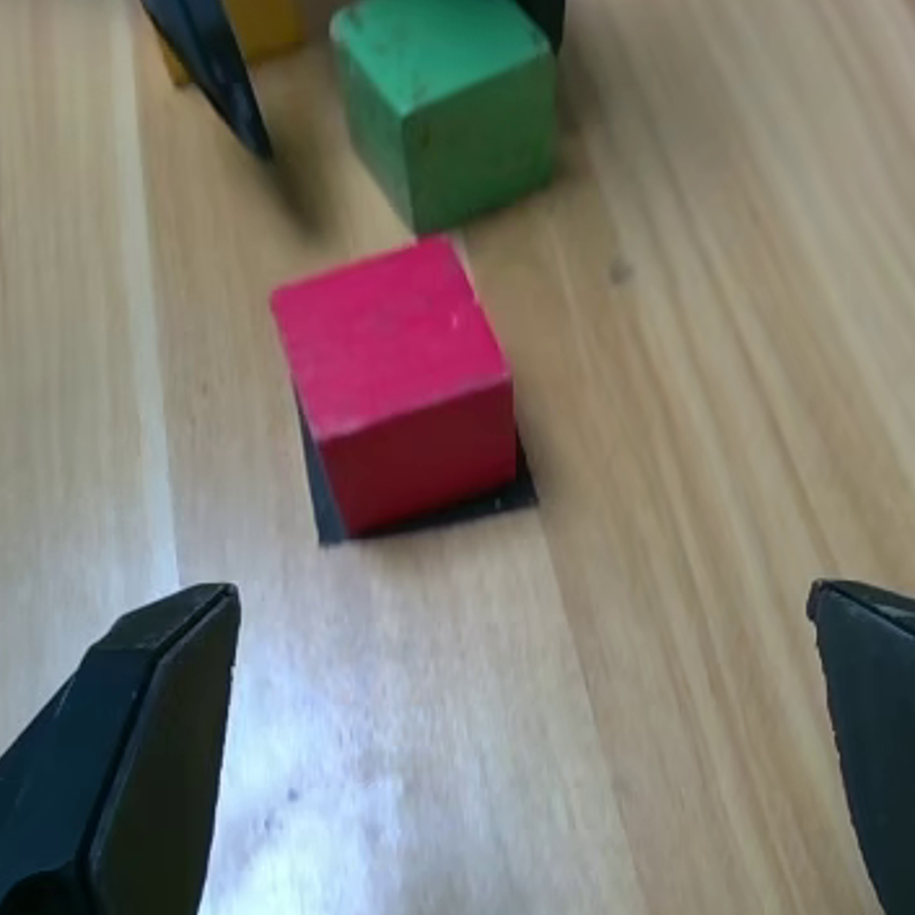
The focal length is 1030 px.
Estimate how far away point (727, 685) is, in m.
0.203
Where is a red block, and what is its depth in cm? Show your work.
Location: (390, 346)
Edges: (363, 263), (443, 504)
Size in pixels = √((443 - 363)² + (504 - 263)²) = 254 px
True size ≈ 5.3 cm
Distance from the camera = focal length · true size / size in pixels = 1030 · 5.3 / 254 = 21.5 cm
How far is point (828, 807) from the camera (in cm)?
19.1
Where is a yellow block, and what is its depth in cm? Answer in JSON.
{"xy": [268, 16], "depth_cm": 28.3}
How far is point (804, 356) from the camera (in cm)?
23.6
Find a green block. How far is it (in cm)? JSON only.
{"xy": [447, 68], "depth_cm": 22.9}
